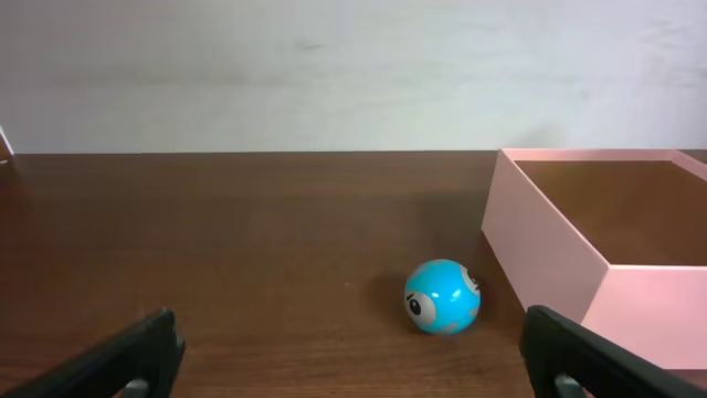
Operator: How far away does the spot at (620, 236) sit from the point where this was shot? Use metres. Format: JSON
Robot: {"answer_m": 0.41}
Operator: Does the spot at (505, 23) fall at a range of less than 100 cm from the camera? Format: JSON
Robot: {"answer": true}
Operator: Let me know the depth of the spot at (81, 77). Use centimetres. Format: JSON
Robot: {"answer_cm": 55}
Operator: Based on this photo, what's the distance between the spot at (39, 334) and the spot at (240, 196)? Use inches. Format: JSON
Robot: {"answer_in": 10}
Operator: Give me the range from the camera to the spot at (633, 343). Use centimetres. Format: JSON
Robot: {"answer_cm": 25}
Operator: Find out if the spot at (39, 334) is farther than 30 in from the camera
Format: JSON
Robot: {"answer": false}
